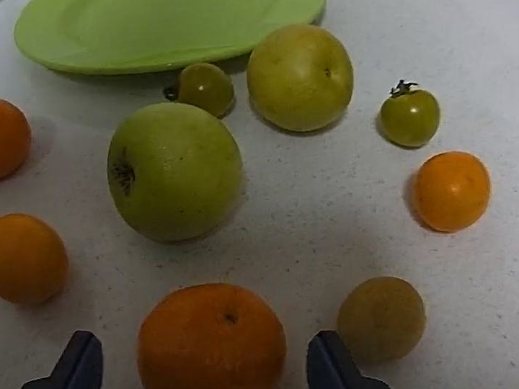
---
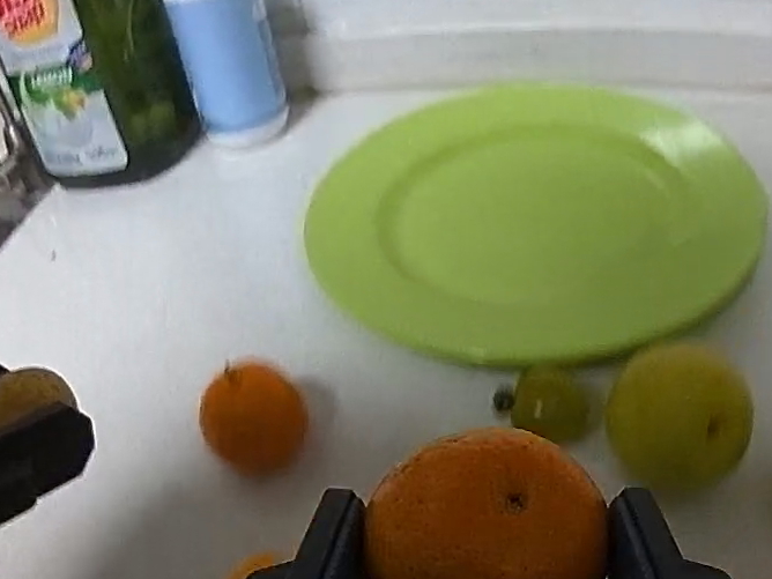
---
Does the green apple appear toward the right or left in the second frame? right
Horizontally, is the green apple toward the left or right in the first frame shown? left
